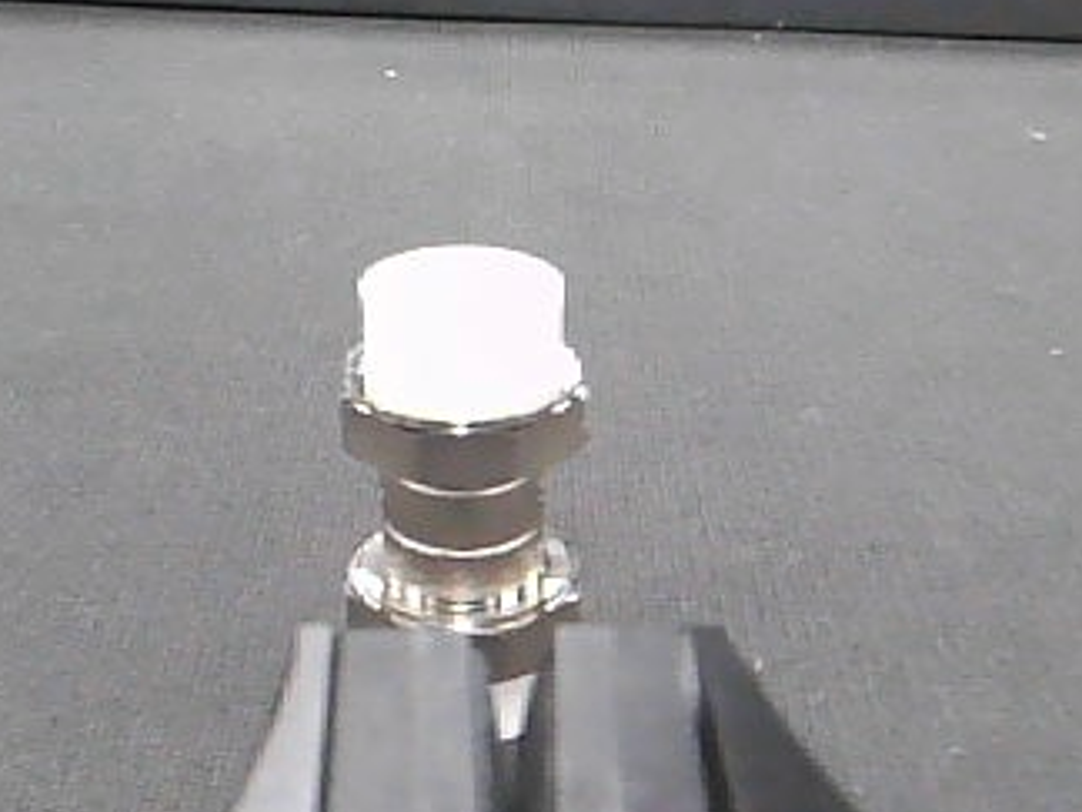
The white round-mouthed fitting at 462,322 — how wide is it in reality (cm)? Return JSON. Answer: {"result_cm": 3.8}
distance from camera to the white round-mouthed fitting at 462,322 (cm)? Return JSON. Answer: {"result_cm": 31.1}
